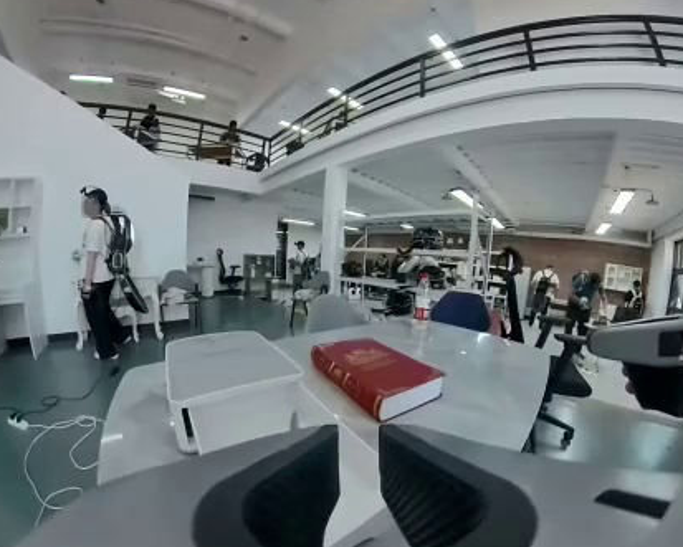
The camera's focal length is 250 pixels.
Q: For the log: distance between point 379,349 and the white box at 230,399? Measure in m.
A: Approx. 0.38 meters
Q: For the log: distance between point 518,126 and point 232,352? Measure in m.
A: Approx. 2.68 meters
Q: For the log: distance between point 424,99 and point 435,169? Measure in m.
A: Approx. 1.72 meters
